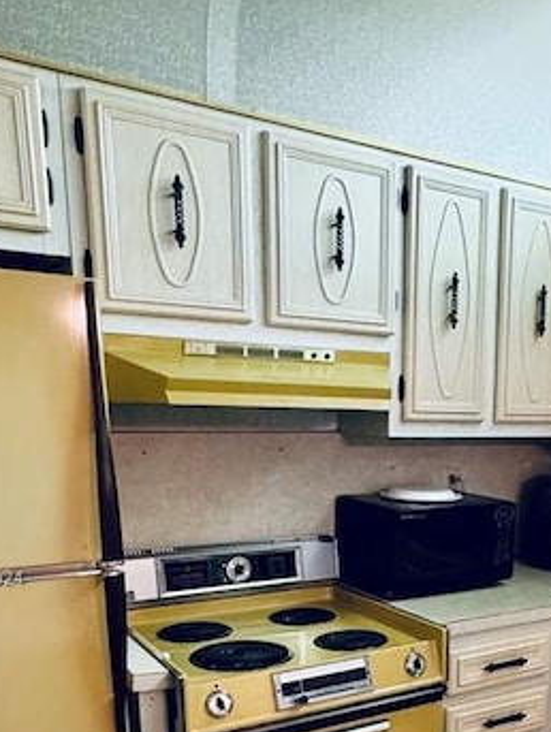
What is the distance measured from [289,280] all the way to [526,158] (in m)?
1.03

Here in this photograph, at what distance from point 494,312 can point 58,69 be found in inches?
49.8

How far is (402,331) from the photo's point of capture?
234 cm

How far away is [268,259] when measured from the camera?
2.17m

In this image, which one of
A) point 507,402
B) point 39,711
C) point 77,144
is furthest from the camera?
point 507,402

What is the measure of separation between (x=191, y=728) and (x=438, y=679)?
0.69 metres

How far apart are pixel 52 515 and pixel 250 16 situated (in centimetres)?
142

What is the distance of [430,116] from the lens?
8.39ft

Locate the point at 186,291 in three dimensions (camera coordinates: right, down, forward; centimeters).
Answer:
(-19, -15, 208)

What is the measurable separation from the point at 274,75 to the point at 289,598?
144 centimetres

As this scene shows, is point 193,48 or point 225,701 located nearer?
point 225,701

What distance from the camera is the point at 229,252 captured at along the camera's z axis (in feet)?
6.97

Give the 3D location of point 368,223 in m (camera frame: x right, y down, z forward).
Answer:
(0.27, -0.36, 2.30)

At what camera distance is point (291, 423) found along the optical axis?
2492 mm

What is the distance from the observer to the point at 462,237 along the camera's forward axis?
2.42 metres

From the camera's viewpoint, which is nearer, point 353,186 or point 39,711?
point 39,711

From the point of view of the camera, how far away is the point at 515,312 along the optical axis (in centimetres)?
248

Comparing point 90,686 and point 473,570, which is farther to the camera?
point 473,570

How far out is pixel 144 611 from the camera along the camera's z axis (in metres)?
2.23

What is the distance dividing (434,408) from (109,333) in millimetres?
928

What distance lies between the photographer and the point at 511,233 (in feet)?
8.16

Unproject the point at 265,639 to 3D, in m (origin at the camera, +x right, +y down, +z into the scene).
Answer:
(-0.03, 0.73, 2.02)

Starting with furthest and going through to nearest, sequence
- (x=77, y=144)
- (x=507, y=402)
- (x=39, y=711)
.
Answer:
(x=507, y=402) > (x=77, y=144) > (x=39, y=711)
